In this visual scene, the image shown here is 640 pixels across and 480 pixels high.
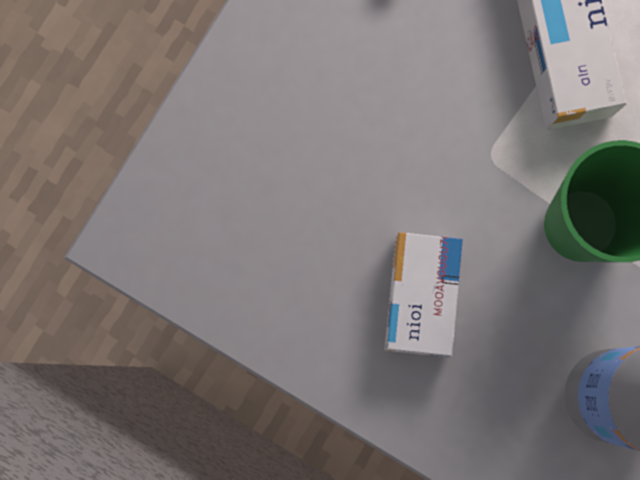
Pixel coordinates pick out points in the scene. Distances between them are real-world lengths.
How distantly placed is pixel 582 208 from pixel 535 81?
0.296 ft

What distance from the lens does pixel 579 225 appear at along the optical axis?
75.4 cm

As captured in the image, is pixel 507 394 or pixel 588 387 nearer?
pixel 588 387

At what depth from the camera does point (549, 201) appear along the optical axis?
760 mm

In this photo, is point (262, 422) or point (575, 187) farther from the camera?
point (262, 422)

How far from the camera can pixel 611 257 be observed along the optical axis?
25.58 inches

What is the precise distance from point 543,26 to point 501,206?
119mm

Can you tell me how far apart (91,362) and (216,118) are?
814 mm

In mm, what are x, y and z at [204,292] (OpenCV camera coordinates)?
(-75, 34, 754)

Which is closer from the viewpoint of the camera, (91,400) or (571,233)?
(571,233)

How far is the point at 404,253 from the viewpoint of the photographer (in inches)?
28.53

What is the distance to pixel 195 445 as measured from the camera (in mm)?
987

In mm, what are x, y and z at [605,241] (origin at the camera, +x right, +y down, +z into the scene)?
(186, 1, 753)

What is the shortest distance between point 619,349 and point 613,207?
108 mm

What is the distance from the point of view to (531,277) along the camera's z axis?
75.5cm

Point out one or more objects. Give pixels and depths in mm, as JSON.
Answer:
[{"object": "cup", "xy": [598, 206], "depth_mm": 756}]

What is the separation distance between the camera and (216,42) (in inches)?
30.43

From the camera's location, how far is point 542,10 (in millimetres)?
734
